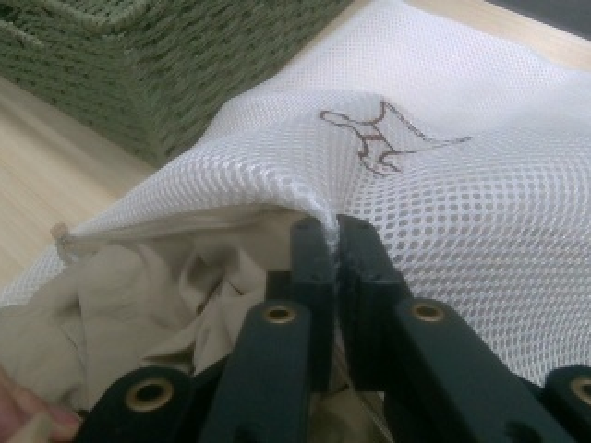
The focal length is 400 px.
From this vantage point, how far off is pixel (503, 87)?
33.3 centimetres.

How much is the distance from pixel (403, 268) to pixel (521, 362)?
7.5 centimetres.

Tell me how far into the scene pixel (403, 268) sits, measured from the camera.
11.5 centimetres.

